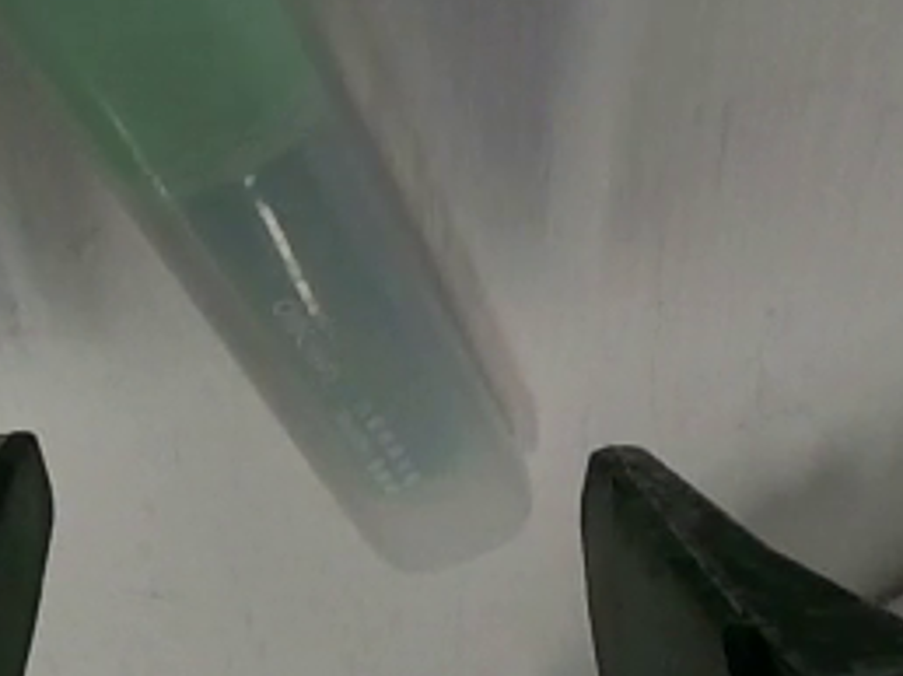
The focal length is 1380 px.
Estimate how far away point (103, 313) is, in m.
0.17
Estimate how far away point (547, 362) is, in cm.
18.0
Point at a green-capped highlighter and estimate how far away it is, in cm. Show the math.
Location: (183, 92)
Edges: (132, 198), (327, 62)
Apparent size = √((327 - 132)² + (198 - 62)²) = 238 px
True size ≈ 2.4 cm
Depth = focal length · true size / apparent size = 1380 · 2.4 / 238 = 13.9 cm
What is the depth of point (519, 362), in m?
0.18
